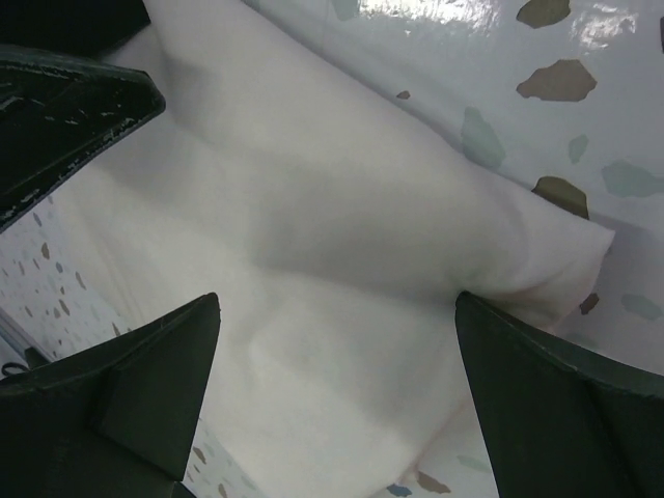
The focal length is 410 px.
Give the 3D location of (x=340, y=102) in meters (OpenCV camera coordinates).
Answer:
(0.000, -0.057, 0.151)

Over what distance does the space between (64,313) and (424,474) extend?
0.425 m

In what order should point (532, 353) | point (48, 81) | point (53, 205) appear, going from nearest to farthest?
point (532, 353) → point (48, 81) → point (53, 205)

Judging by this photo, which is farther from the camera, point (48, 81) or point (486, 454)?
point (486, 454)

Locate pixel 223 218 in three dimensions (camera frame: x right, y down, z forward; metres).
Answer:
(-0.059, -0.019, 0.205)

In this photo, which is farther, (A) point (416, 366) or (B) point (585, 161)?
(A) point (416, 366)

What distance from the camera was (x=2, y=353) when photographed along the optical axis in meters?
0.670

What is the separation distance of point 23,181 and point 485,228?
0.144 m

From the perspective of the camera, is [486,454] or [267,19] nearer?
[267,19]

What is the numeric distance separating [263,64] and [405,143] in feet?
0.229

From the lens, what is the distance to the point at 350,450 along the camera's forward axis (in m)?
0.206

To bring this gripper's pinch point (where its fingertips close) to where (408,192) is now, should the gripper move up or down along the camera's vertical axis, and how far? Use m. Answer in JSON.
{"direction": "up", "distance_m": 0.040}

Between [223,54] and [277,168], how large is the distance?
0.054 metres

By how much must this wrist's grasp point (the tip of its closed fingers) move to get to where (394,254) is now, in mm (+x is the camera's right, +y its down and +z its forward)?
(22, -18, 8)

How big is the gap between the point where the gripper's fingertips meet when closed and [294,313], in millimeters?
54

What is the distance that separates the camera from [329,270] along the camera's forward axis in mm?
179

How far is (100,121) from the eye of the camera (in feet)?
0.407

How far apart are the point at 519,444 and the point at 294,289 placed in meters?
0.120

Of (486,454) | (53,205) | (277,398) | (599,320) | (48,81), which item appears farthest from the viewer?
(53,205)

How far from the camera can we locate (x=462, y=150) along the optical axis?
145 millimetres

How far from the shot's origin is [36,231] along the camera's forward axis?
1.335 feet

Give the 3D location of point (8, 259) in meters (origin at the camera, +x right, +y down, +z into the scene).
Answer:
(-0.408, 0.005, 0.496)

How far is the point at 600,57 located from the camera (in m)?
0.114

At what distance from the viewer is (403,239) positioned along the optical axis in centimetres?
15.1

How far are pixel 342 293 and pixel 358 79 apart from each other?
8.8 cm

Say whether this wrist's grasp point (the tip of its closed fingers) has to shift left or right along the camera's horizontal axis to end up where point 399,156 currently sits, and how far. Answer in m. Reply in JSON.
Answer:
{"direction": "right", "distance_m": 0.022}

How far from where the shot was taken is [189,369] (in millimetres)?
119
